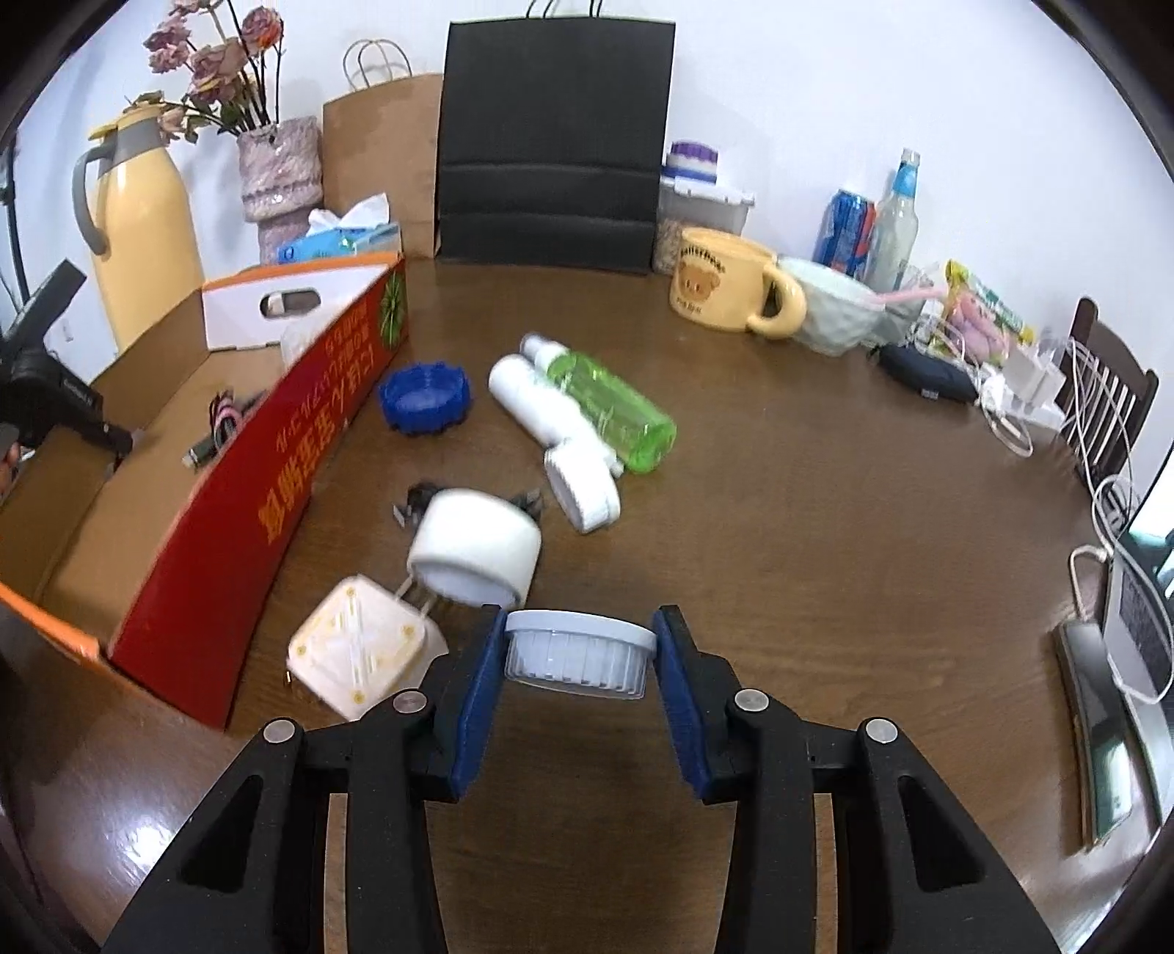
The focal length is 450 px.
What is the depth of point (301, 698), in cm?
13.6
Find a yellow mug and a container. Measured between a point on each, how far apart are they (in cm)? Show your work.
Yellow mug: pixel (723, 279), depth ≈ 35.0 cm
Container: pixel (580, 654), depth ≈ 9.7 cm
Difference in the image plane ≈ 26.0 cm
Depth difference = 35.0 - 9.7 = 25.3 cm
Straight-line distance = sqrt(difference in the image plane^2 + depth difference^2) = sqrt(26.0^2 + 25.3^2) = 36.3 cm
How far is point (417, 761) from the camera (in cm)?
6.4
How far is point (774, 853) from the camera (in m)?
0.041
